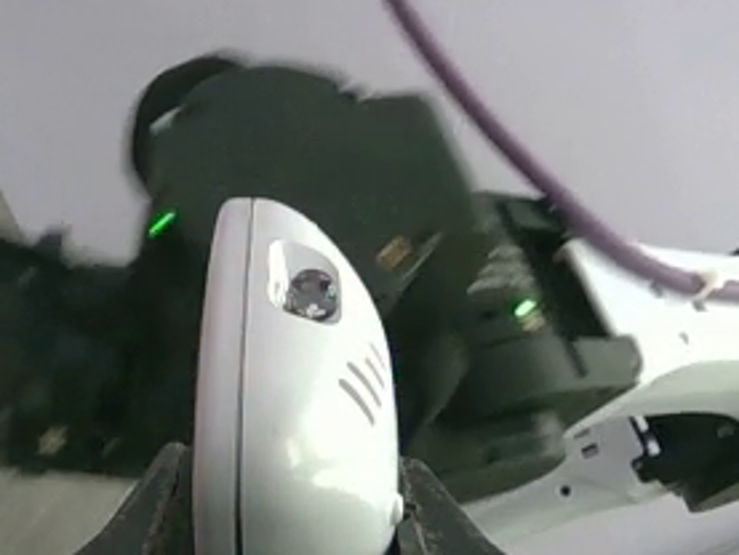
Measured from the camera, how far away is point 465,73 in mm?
835

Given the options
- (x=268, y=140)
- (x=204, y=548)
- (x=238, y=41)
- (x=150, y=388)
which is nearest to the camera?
(x=204, y=548)

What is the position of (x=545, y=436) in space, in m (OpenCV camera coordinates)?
(0.046, 0.042, 0.276)

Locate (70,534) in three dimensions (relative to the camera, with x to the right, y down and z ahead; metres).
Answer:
(-0.191, 0.164, 0.651)

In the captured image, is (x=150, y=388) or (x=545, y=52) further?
(x=545, y=52)

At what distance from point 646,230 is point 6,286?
0.695m

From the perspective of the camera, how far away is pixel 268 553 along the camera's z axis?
8.9 cm

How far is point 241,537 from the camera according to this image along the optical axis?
89 millimetres

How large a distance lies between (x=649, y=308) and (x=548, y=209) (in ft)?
0.147

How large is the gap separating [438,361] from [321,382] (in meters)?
0.158

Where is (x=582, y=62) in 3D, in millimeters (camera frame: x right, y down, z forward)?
(166, -167, 838)

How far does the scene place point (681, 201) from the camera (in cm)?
85.8

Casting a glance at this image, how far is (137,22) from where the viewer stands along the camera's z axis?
32.02 inches

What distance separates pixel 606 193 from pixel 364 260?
691 mm

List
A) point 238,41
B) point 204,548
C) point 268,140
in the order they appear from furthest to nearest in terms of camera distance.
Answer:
point 238,41
point 268,140
point 204,548

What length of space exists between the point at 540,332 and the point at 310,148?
10.5 cm

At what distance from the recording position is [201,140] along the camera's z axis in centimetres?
19.6

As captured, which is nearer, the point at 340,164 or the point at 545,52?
the point at 340,164

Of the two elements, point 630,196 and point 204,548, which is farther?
point 630,196

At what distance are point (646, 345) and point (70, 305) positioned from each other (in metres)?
0.172

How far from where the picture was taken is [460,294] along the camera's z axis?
230 mm

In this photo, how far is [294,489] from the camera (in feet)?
0.292

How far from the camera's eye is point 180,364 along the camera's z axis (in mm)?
219
